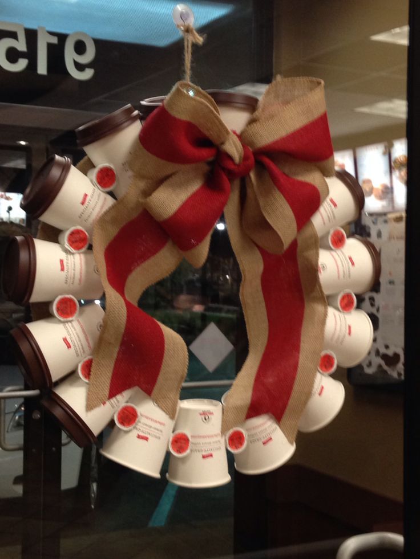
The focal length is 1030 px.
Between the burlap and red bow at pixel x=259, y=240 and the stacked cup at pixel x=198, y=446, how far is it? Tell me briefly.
Best guess: 0.31m.
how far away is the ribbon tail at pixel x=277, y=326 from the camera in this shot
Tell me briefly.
I'd estimate 1.51m.
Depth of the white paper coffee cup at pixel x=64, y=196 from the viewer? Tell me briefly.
I'd say 1.38m.
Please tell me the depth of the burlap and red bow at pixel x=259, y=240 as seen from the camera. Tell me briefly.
Approximately 1.49m.
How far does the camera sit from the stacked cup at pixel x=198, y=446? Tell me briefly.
Estimated at 1.43m.
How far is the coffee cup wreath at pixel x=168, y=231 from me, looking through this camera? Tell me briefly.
Estimated at 1.40m.
